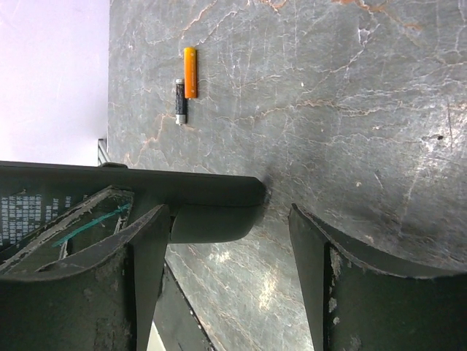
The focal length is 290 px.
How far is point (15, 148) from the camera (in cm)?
55.1
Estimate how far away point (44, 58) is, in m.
0.506
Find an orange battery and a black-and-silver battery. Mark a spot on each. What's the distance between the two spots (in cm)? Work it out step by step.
Orange battery: pixel (190, 51), depth ≈ 24.5 cm
Black-and-silver battery: pixel (180, 102), depth ≈ 27.0 cm
Offset in the image plane ≈ 4.0 cm
Depth offset = 27.0 - 24.5 = 2.5 cm
Straight-line distance = sqrt(offset in the image plane^2 + depth offset^2) = sqrt(4.0^2 + 2.5^2) = 4.7 cm
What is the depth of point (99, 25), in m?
0.523
